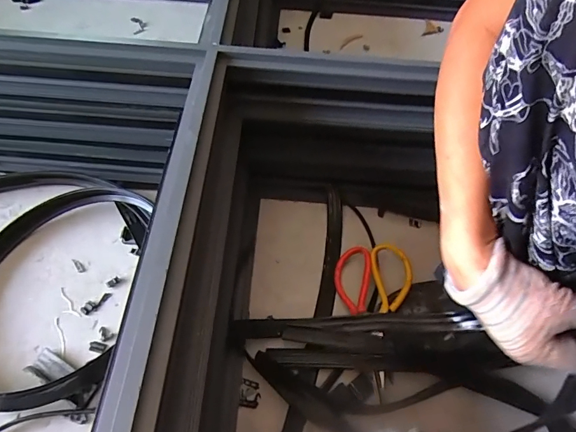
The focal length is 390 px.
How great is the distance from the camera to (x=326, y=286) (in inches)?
21.79

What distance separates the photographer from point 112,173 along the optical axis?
63.4 centimetres

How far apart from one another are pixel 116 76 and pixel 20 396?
386 millimetres

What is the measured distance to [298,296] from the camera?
55.5 centimetres

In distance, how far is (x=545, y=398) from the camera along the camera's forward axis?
46.3cm

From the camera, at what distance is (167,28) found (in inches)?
35.48

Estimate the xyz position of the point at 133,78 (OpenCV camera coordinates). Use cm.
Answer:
(-20.0, -17.8, 49.4)

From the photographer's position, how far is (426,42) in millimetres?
929

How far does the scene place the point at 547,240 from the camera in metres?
0.296

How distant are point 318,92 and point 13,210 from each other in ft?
1.618

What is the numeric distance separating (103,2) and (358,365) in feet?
3.344

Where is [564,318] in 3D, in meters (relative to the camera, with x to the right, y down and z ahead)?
(0.217, 0.080, 0.322)

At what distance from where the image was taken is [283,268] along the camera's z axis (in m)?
0.570

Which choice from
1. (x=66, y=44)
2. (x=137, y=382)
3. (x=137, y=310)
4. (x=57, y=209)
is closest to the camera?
(x=137, y=382)

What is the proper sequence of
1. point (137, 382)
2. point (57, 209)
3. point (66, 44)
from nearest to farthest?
point (137, 382) → point (66, 44) → point (57, 209)

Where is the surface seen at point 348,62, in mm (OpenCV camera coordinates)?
(72, -185, 474)

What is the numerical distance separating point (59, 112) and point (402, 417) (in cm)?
60.4

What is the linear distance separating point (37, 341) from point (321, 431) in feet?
1.194

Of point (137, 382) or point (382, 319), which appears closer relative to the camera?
point (137, 382)

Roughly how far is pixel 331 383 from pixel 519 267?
0.260 metres

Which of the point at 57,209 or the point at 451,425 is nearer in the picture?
the point at 451,425

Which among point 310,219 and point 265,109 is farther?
point 310,219

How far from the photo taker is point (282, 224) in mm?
600
